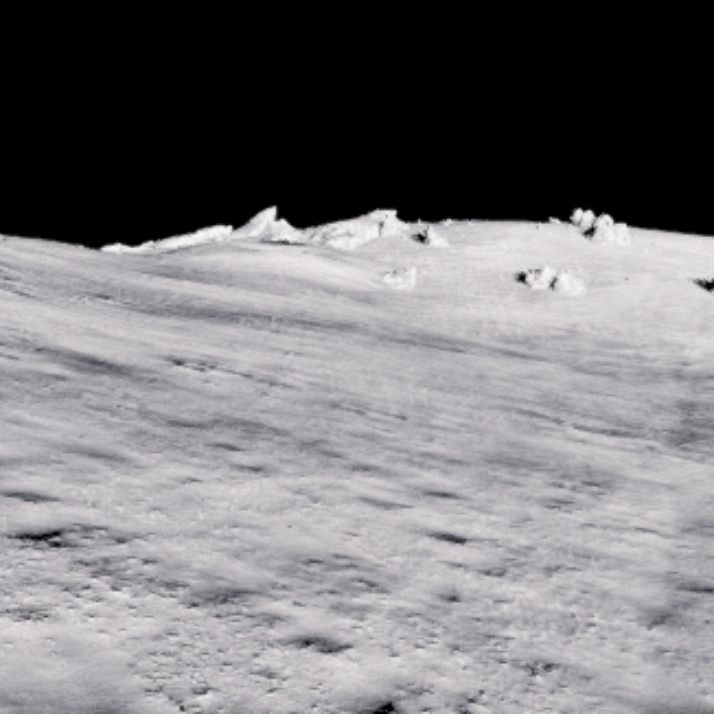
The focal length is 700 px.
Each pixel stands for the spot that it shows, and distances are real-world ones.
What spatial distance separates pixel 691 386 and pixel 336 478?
129 feet

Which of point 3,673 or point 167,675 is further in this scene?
point 167,675

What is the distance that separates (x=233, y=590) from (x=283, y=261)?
223 ft

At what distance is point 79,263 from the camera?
42297 mm

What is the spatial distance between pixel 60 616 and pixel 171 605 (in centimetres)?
107

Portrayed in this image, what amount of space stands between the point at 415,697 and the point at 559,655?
7.34 feet

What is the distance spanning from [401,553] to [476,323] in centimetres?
5994

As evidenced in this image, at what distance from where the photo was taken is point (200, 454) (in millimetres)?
11274

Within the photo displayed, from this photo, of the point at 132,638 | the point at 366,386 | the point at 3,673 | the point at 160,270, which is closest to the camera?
the point at 3,673

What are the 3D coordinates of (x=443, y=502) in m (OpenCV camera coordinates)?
(1.47, 2.54, 11.83)

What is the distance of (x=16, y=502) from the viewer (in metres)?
8.02

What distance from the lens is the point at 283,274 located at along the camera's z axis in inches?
2734

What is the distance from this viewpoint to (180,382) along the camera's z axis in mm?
15696

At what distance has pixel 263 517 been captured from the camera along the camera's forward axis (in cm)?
937

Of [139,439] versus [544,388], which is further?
[544,388]

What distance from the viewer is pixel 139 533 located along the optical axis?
26.3 feet

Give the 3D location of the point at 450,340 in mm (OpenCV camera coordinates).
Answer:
(5696, -754, 44231)

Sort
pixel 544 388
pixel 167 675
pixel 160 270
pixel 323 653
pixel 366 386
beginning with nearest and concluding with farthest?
pixel 167 675 → pixel 323 653 → pixel 366 386 → pixel 544 388 → pixel 160 270

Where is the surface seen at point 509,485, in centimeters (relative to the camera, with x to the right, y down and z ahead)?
(301, 261, 1384)

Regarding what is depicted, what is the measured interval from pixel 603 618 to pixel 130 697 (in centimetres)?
612

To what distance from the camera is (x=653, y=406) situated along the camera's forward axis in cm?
3148

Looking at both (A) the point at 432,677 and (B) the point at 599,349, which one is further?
(B) the point at 599,349

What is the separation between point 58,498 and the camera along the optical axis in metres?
8.41
